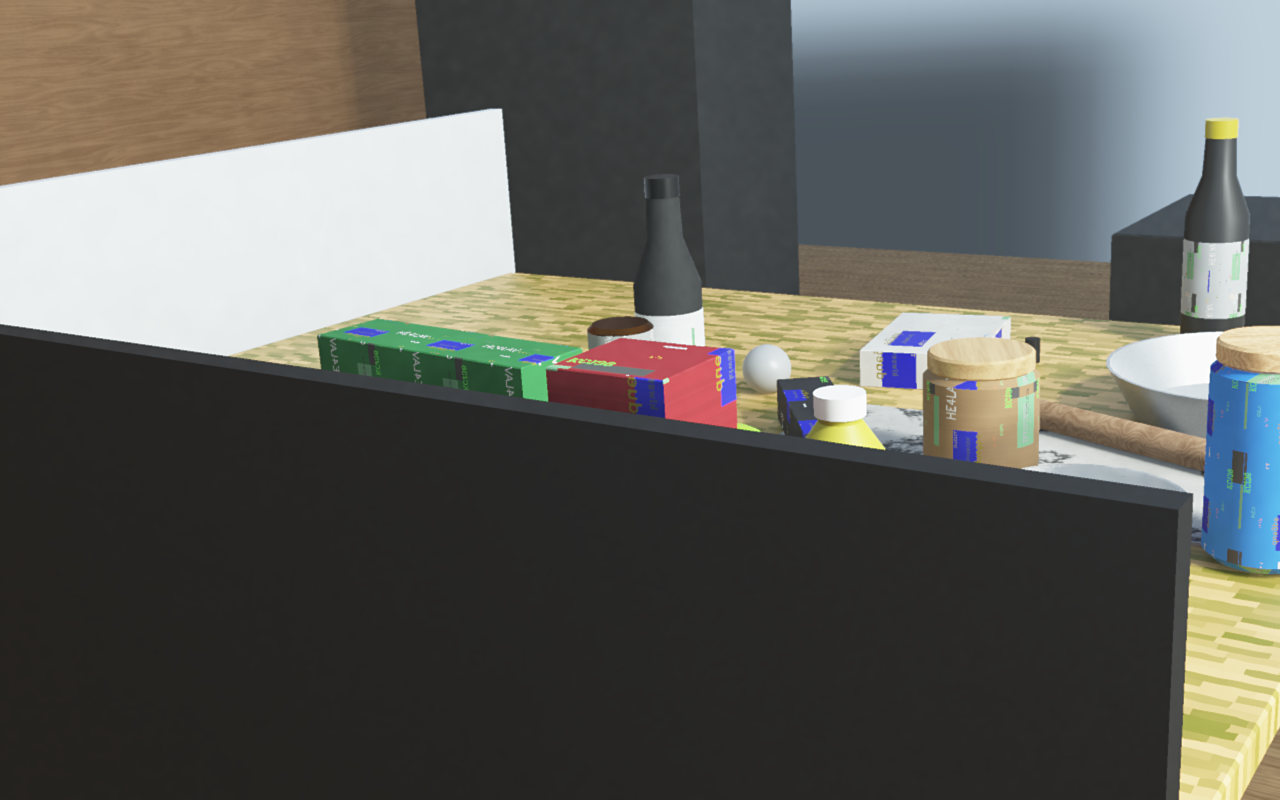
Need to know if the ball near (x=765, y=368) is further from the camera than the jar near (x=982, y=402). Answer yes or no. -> Yes
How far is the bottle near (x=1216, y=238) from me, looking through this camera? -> 1.42 metres
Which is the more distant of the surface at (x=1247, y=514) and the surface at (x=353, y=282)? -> The surface at (x=353, y=282)
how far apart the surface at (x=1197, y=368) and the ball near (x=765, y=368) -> 0.40 metres
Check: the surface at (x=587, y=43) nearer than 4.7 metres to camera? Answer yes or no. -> Yes
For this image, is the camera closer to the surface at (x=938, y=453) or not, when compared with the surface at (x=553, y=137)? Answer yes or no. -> Yes
